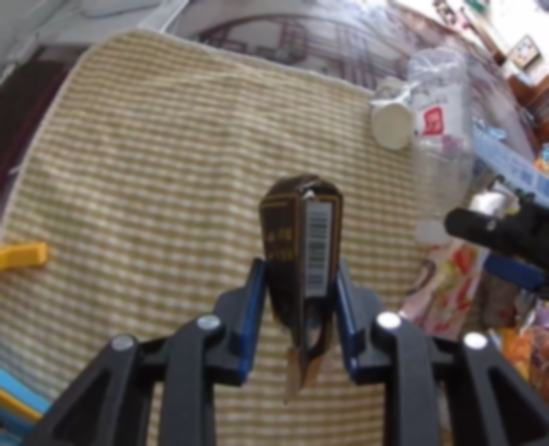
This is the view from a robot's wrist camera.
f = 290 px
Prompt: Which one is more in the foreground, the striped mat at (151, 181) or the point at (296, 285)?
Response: the point at (296, 285)

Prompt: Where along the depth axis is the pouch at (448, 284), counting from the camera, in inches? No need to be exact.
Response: 6 in

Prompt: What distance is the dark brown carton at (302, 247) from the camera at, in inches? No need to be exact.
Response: 4 in

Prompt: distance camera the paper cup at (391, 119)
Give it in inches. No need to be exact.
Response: 9 in

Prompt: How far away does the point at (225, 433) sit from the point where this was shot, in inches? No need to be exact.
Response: 6 in

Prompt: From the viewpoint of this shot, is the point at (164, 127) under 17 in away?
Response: yes

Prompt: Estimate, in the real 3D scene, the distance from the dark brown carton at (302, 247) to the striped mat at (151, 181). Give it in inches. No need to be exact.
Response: 6 in

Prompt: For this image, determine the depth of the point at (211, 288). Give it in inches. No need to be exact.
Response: 7 in

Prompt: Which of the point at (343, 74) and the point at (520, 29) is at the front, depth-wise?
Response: the point at (343, 74)

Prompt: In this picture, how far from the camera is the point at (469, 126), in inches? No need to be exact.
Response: 7 in

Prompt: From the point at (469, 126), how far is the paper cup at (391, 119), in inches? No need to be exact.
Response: 3 in

